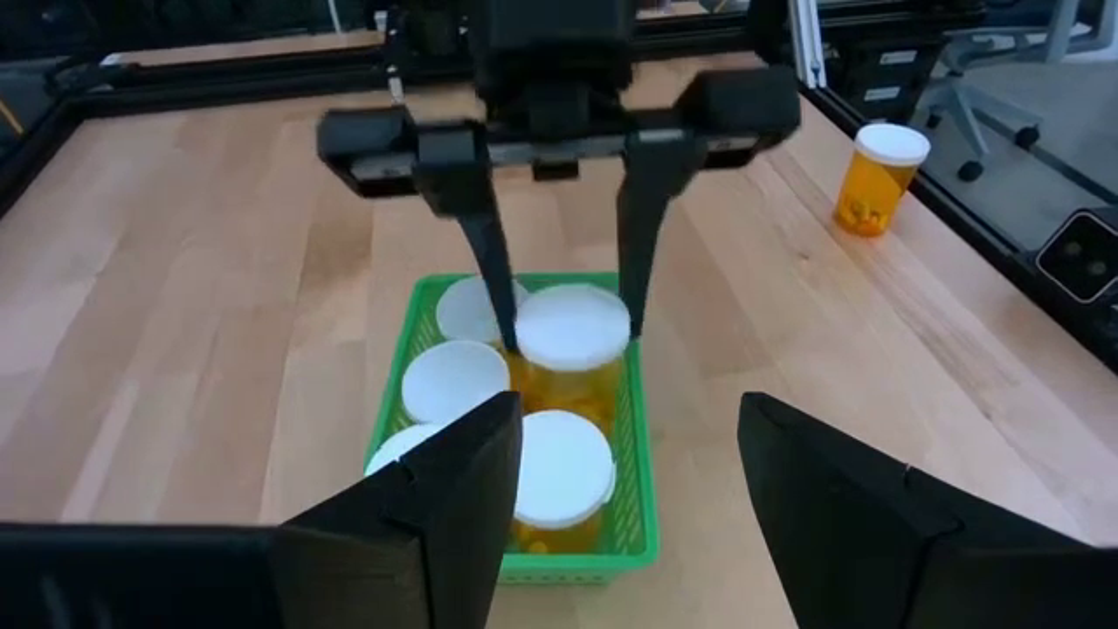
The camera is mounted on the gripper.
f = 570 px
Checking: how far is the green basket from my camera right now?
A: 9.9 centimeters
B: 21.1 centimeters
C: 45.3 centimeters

B

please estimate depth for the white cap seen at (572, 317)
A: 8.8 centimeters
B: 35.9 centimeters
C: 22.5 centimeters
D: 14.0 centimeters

C

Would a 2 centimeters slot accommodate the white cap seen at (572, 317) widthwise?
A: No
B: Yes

A

